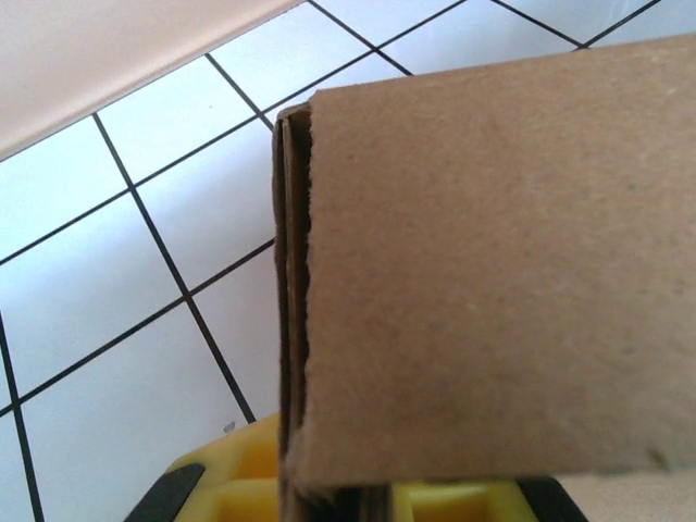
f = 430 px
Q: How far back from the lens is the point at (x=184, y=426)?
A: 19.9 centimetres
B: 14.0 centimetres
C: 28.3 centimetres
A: A
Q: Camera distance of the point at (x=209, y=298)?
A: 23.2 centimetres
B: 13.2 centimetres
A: A
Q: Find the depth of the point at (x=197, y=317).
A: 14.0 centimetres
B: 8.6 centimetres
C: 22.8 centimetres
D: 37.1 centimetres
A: C
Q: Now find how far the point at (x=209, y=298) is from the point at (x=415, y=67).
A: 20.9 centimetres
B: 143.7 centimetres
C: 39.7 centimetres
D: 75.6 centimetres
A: A
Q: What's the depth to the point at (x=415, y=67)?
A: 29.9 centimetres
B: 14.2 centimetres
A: A
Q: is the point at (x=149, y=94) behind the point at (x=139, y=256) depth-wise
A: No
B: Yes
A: B
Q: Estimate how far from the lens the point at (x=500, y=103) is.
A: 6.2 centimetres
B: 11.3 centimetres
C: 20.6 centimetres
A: A
